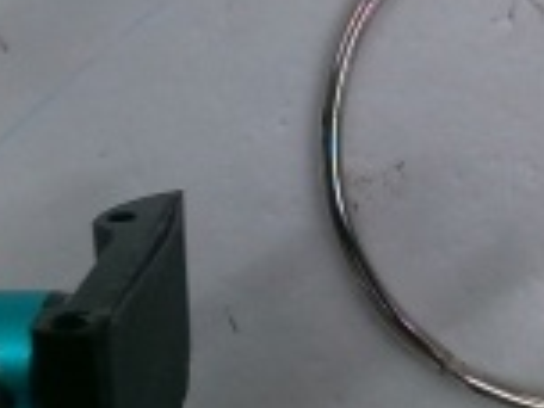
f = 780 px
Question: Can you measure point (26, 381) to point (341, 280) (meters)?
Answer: They're about 0.060 meters apart.

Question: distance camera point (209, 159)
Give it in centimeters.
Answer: Close to 12.1 centimeters.

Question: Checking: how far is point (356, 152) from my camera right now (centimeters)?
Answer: It's roughly 12.1 centimeters from the lens.

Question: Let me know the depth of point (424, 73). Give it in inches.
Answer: Somewhere near 4.7 inches.

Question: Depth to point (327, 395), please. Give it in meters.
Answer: About 0.126 meters.

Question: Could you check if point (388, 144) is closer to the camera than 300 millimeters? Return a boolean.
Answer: True

